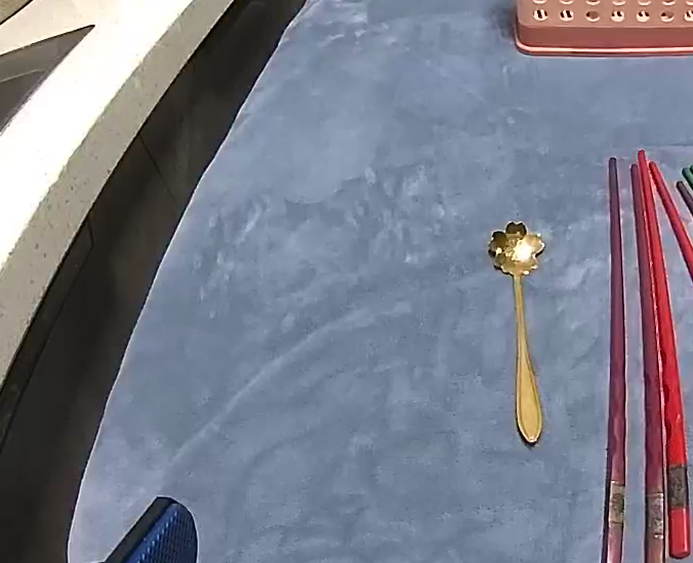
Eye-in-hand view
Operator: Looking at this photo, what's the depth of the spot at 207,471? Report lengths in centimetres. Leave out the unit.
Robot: 29.0
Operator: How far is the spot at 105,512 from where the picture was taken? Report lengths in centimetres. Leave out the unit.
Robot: 29.4
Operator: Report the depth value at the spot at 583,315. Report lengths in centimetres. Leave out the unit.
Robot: 29.0
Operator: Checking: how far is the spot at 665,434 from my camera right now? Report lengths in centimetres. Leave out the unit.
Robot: 24.1
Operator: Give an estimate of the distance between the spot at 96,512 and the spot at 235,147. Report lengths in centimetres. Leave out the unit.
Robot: 26.7
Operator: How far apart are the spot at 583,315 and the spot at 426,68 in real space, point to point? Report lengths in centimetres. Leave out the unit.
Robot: 25.0
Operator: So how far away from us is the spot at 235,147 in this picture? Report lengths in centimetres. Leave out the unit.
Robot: 44.8
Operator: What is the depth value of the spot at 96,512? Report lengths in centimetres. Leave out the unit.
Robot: 29.5
